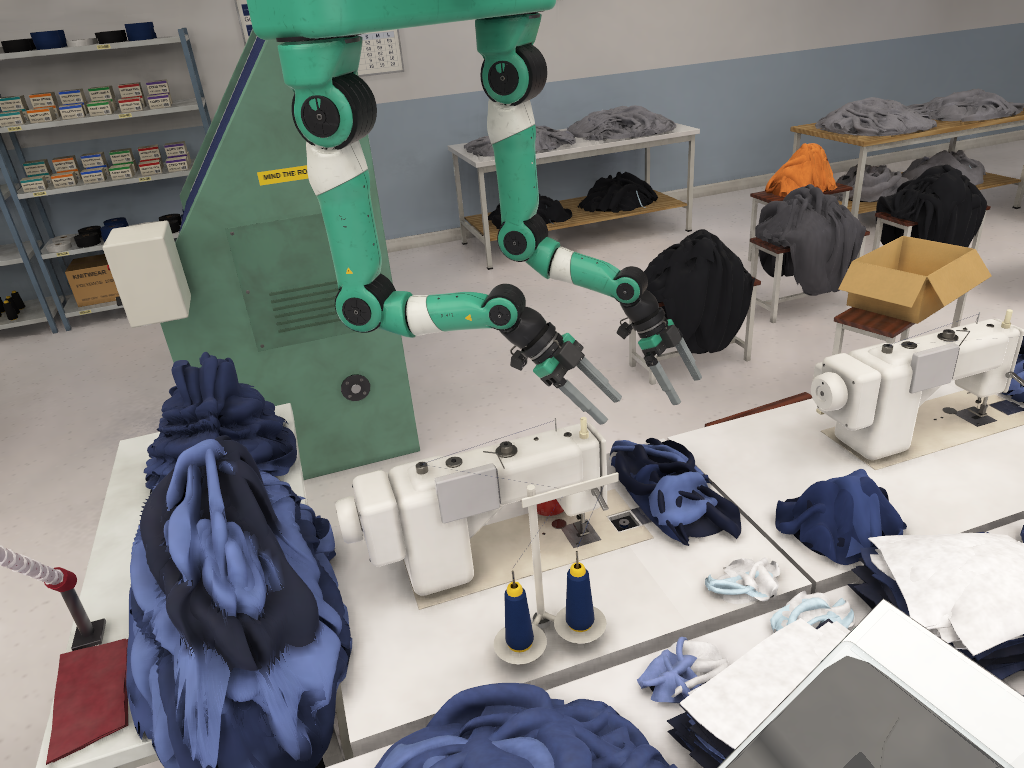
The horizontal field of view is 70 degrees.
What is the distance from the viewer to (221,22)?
477.4 centimetres

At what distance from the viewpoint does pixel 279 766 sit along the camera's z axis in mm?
1186

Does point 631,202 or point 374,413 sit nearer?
point 374,413

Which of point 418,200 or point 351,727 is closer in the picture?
point 351,727

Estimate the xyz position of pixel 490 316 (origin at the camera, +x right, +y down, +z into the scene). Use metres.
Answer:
(-0.034, -0.107, 1.159)

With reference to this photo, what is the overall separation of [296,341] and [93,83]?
3167mm

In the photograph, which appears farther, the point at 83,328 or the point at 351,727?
the point at 83,328

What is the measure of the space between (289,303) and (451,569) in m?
1.688

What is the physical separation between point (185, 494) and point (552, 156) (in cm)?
424.9

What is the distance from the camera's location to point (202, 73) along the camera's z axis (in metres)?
4.862

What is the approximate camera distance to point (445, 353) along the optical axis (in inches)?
160.78

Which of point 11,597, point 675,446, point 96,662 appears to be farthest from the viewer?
point 11,597

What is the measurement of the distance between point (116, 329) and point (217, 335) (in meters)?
2.569

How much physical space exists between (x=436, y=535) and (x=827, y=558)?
0.745 m

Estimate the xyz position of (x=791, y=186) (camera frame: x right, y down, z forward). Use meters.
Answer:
(1.768, -1.249, 4.627)

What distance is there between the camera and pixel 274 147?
2.503 metres

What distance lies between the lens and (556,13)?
5.433 meters

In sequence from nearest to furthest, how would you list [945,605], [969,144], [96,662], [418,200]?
[945,605] < [96,662] < [418,200] < [969,144]

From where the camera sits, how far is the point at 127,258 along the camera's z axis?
2300mm

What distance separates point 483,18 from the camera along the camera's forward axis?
1268mm

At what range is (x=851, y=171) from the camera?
5.389m

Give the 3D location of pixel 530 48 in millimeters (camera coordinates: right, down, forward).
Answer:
(33, -603, 1314)

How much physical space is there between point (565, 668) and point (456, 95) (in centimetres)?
500.4
